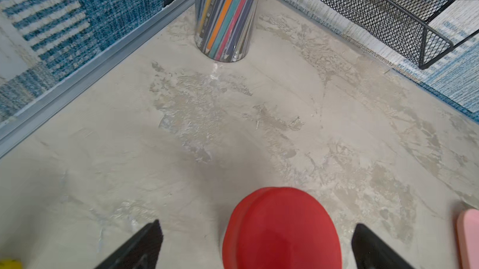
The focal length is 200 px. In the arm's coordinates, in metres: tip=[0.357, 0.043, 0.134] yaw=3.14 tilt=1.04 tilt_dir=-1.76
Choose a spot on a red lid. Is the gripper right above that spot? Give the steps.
Red lid: pixel (281, 244)
Going straight down, the gripper lands at: (249, 235)
Offset right in the picture ≈ 0.018 m
Offset up in the picture ≈ -0.004 m
Picture right, in the arm's axes = (cos(yaw), sin(yaw)) = (cos(3.14), sin(3.14)) = (-1.000, 0.002)
Picture up, in the arm's axes = (-sin(yaw), cos(yaw)) = (-0.002, -1.000)
Move = offset right · picture right + offset up · picture up = 0.018 · (-1.000, 0.002) + (-0.004) · (-0.002, -1.000) = (-0.018, 0.004) m
New position = tip + move = (0.357, 0.043) + (-0.018, 0.004) = (0.339, 0.047) m
Distance to move = √((-0.018)² + 0.004²) = 0.018 m
Lined up (within 0.02 m)? 0.018 < 0.02, so yes
